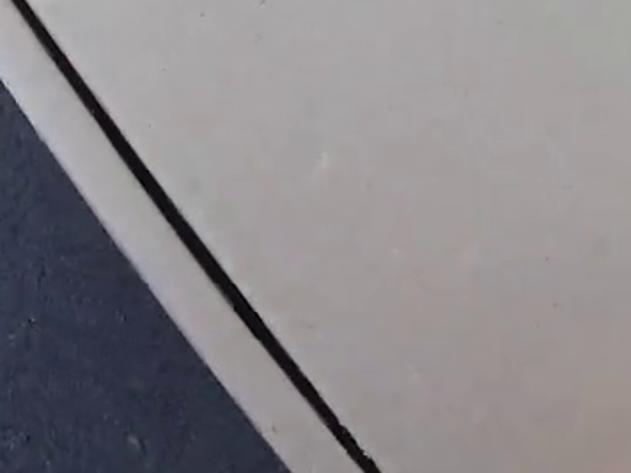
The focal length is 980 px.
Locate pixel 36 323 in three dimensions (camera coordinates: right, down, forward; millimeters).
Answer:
(-56, 17, 190)

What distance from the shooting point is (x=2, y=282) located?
0.625 feet

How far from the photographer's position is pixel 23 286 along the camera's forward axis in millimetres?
191

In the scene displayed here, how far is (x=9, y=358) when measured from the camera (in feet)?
0.619

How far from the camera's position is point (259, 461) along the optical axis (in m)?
0.191

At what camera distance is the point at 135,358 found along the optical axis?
0.191 m

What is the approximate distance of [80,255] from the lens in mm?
193

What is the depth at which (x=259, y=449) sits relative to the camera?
19.1 centimetres

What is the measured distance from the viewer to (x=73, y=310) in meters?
0.191

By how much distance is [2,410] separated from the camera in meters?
0.187
